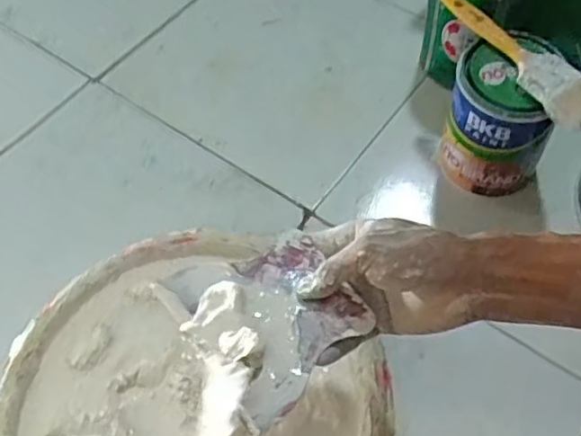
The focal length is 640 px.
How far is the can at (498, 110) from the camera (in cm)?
61.3
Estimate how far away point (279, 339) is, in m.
0.403
